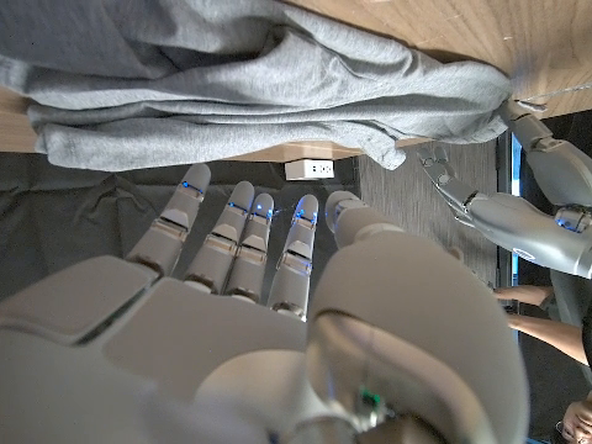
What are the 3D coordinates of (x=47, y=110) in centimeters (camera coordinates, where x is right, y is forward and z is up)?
(-20.4, 20.5, 8.5)

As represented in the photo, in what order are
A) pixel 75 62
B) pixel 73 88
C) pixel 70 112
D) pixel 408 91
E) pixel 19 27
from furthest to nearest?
pixel 408 91
pixel 70 112
pixel 73 88
pixel 75 62
pixel 19 27

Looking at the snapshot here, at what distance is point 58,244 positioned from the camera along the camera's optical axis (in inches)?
14.19

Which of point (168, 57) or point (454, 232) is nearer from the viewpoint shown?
point (168, 57)

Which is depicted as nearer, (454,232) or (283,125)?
(283,125)

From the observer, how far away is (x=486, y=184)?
166.3cm

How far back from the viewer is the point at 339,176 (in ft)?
3.171

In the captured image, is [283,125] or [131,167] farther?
[283,125]

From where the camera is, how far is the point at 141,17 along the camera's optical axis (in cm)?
13.3

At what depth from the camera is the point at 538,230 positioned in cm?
29.6

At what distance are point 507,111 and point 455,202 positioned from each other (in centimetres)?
9.9

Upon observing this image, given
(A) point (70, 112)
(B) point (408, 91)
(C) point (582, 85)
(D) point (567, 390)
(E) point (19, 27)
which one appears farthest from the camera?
(D) point (567, 390)

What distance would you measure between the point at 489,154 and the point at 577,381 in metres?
1.204

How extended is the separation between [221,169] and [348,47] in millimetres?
462

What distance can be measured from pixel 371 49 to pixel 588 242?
0.857 feet

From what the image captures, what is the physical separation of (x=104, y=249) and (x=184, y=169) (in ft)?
0.646

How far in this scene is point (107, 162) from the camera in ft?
0.766

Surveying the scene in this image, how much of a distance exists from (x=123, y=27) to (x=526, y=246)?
0.378 meters

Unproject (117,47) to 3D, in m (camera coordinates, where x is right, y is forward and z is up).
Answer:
(-0.101, 0.146, 0.091)

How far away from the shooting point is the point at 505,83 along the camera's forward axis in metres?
0.291

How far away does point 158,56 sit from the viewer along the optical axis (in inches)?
6.64

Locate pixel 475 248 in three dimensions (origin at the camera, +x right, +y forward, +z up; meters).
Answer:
(1.035, 1.726, -0.146)

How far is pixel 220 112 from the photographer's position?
0.245 meters
